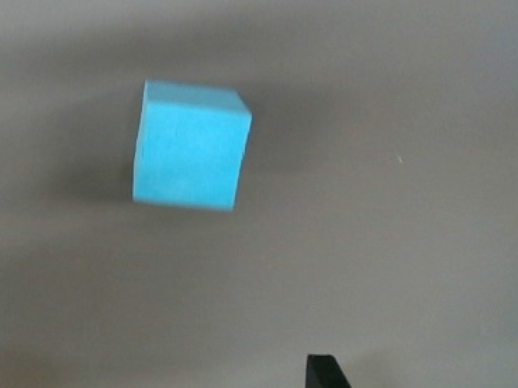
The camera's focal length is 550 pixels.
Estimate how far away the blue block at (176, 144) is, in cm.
31.9
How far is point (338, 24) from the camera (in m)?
0.36
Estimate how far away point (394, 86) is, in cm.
37.6
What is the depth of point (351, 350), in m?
0.46
